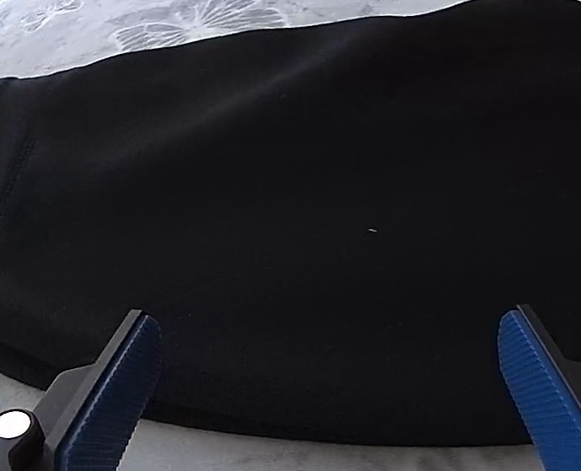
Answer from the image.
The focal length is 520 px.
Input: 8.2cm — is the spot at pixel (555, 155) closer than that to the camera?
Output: No
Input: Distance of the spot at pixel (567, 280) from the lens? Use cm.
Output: 16.6cm
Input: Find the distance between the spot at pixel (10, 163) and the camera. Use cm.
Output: 23.9cm
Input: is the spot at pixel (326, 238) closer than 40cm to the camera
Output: Yes
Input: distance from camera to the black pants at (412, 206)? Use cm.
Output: 19.7cm
